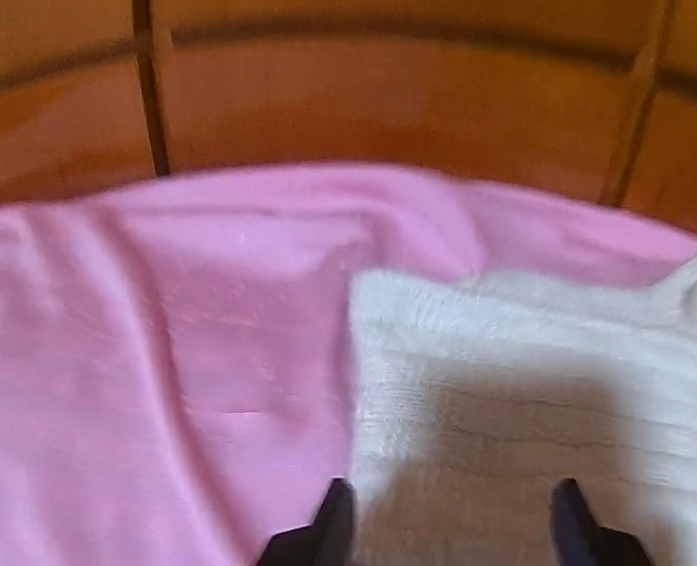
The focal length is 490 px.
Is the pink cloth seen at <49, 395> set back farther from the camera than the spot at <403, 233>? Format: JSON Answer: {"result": false}
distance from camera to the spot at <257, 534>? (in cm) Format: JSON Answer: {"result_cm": 16.4}
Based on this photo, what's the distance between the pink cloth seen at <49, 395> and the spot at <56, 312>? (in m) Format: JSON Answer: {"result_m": 0.074}
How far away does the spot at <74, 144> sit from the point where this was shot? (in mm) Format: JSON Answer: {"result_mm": 460}
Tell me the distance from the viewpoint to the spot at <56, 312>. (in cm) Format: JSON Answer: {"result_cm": 28.2}
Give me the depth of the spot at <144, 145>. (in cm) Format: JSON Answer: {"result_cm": 44.8}
